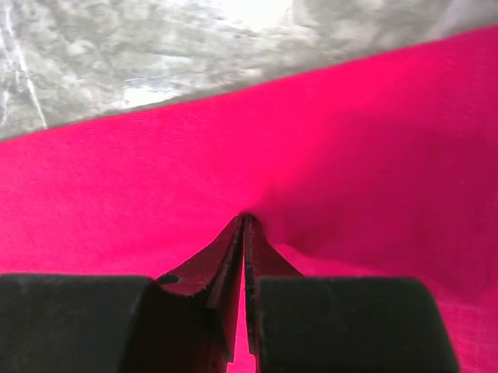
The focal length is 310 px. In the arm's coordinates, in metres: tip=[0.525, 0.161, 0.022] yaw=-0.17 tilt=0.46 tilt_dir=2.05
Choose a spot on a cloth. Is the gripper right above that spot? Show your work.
Cloth: pixel (156, 171)
Where the gripper would land: (244, 222)
Gap right in the picture ≈ -0.045 m
Gap up in the picture ≈ 0.022 m
Picture right, in the arm's axes = (cos(yaw), sin(yaw)) = (cos(-0.17), sin(-0.17)) = (0.986, -0.169)
Picture up, in the arm's axes = (-sin(yaw), cos(yaw)) = (0.169, 0.986)
Move = gap right × picture right + gap up × picture up = -0.045 × (0.986, -0.169) + 0.022 × (0.169, 0.986) = (-0.041, 0.029) m
New position = tip + move = (0.525, 0.161) + (-0.041, 0.029) = (0.484, 0.190) m
Length of the move = √((-0.041)² + 0.029²) = 0.050 m
Lined up (within 0.02 m)? 0.050 ≥ 0.02, so no
